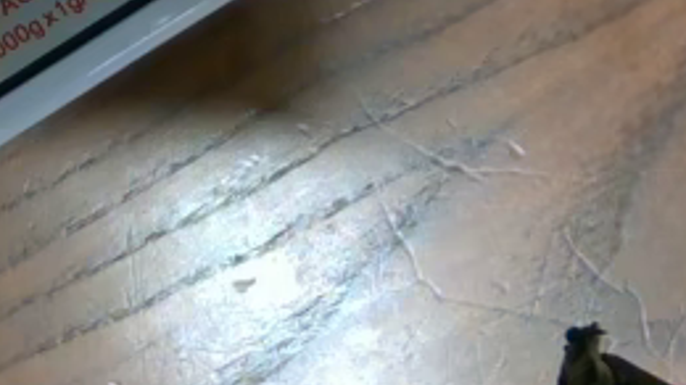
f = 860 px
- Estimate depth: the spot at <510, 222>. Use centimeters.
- 16.4 centimeters
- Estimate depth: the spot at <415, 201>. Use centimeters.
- 15.7 centimeters
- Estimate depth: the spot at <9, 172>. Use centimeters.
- 13.5 centimeters
